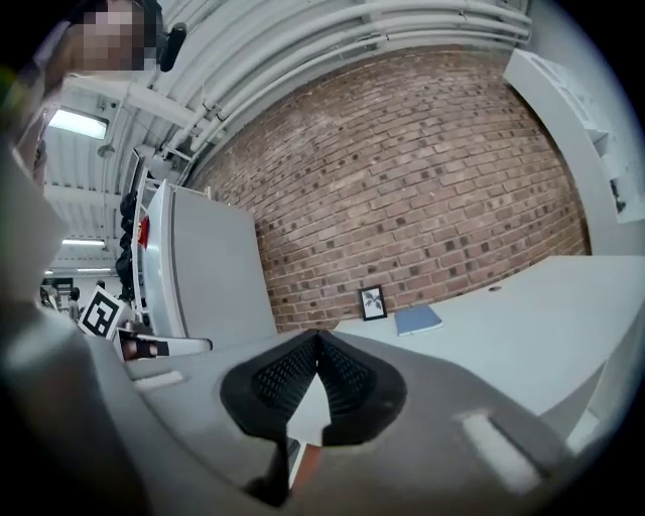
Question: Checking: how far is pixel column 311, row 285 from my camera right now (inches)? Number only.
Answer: 33.1

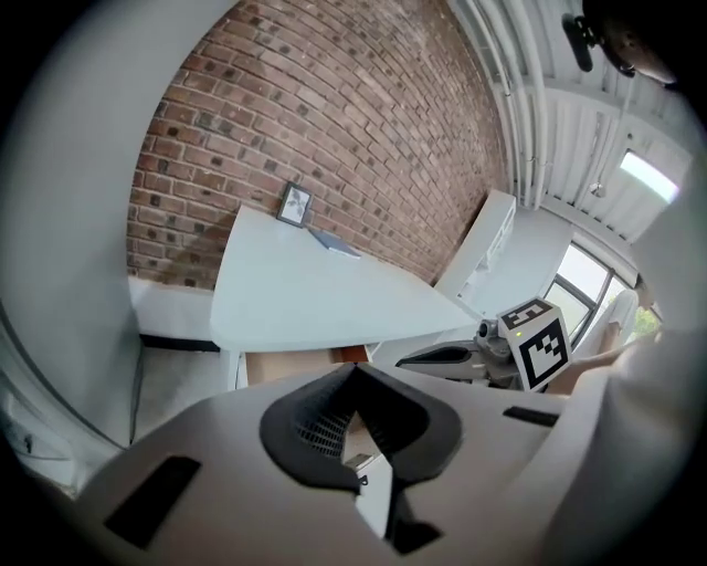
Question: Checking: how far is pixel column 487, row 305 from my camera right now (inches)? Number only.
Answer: 83.0

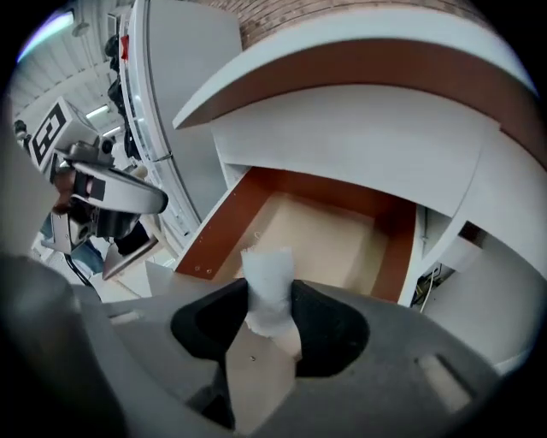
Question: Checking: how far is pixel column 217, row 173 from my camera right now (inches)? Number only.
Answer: 24.4

